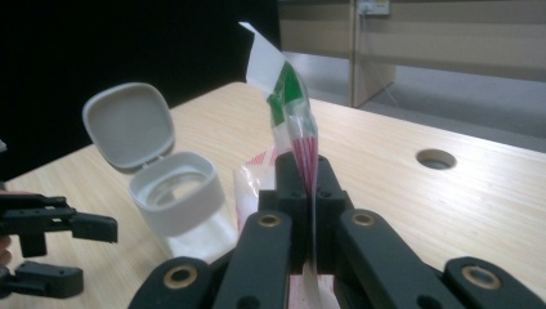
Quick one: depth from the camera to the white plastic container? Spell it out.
Twenty-eight centimetres.
